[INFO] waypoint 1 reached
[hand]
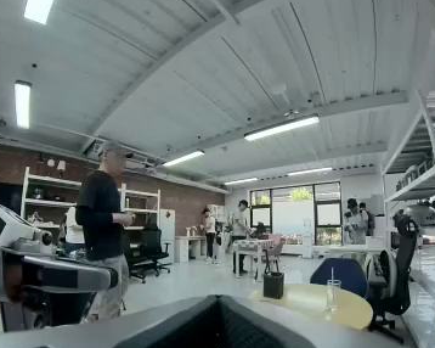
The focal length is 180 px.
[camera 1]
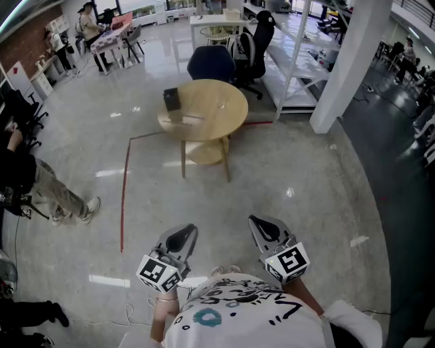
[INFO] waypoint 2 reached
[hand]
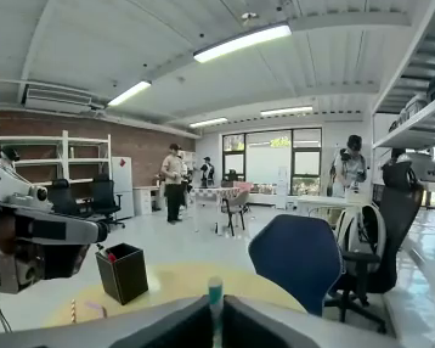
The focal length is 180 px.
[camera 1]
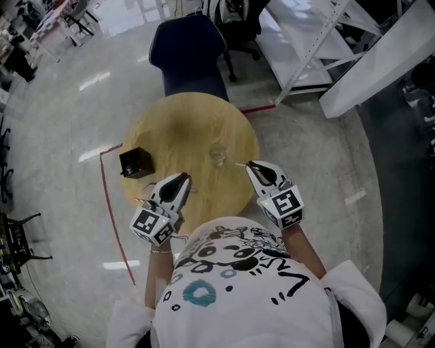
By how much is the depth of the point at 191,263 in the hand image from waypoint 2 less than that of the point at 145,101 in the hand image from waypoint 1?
2.19 m

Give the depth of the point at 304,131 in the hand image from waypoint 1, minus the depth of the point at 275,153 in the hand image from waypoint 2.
-1.71 m

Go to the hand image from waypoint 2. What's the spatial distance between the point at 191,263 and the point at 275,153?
around 5.11 m

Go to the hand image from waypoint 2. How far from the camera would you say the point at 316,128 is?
around 5.02 m

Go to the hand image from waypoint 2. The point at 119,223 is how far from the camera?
around 3.55 m

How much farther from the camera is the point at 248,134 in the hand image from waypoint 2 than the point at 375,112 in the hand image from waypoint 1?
2.89 m

